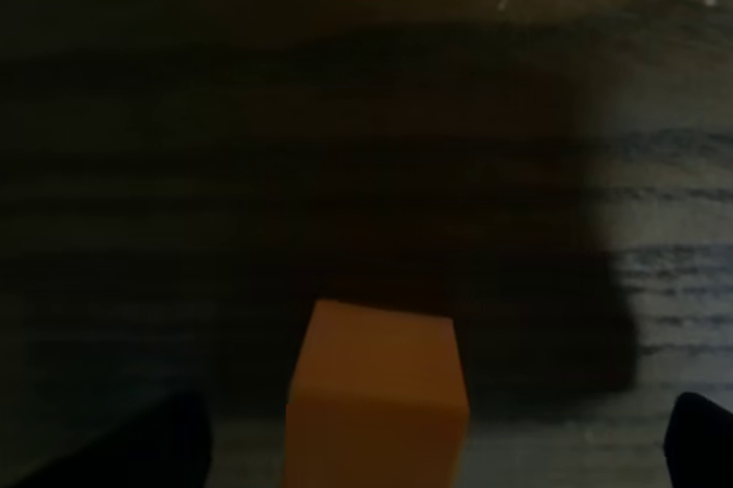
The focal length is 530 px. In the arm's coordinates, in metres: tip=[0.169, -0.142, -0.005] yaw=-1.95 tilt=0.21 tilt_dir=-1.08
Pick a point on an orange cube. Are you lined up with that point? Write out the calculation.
Orange cube: pixel (373, 408)
Where the gripper would land: (433, 425)
Error right in the image ≈ -0.009 m
Error up in the image ≈ 0.015 m
Image right, in the arm's axes = (cos(yaw), sin(yaw)) = (cos(-1.95), sin(-1.95)) = (-0.370, -0.929)
Image up, in the arm's axes = (-sin(yaw), cos(yaw)) = (0.929, -0.370)
Move = error right × image right + error up × image up = -0.009 × (-0.370, -0.929) + 0.015 × (0.929, -0.370) = (0.017, 0.003) m
Goal = tip + move = (0.169, -0.142) + (0.017, 0.003) = (0.186, -0.139) m
Distance to move = √(0.017² + 0.003²) = 0.017 m
Lined up (within 0.02 m)? 0.017 < 0.02, so yes
